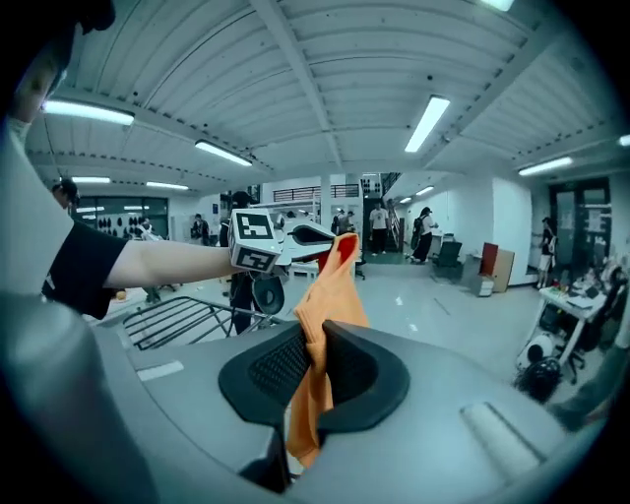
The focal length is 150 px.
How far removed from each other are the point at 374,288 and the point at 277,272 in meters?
2.887

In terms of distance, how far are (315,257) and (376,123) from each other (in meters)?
2.613

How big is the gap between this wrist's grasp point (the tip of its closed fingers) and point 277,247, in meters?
0.134

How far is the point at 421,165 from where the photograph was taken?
9.005ft

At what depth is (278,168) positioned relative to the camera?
3.791 meters

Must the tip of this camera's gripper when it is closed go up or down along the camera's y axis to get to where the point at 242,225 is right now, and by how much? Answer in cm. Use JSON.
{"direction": "up", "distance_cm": 8.7}

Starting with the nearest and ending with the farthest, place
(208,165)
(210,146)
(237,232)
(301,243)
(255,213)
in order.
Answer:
(237,232) → (255,213) → (301,243) → (210,146) → (208,165)

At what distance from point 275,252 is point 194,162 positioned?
4234 mm

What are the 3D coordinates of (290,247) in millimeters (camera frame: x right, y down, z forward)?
(-46, -3, 258)

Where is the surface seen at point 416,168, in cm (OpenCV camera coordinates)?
(233.9, -189.1, 285.0)

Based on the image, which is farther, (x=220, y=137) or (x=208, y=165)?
(x=208, y=165)

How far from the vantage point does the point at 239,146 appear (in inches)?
93.79

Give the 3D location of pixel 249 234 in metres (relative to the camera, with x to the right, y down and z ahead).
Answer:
(-0.098, -0.021, 0.203)

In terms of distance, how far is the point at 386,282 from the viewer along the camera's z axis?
3.061 meters

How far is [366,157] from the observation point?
119.56 inches

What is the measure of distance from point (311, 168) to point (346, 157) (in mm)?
1012

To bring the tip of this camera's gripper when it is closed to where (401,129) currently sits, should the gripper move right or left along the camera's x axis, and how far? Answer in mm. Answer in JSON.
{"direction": "right", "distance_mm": 1308}

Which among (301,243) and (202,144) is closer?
(301,243)

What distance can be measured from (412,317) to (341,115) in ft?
10.010

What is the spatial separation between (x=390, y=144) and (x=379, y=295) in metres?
2.889

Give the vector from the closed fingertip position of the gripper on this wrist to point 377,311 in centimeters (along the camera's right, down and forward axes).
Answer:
(90.4, 87.4, 191.9)

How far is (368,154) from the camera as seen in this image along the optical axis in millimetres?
2843

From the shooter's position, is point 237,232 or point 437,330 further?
point 437,330

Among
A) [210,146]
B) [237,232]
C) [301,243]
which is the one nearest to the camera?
[237,232]

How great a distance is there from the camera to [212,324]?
1.652 meters

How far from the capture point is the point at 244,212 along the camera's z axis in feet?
0.710

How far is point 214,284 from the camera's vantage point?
116.09 inches
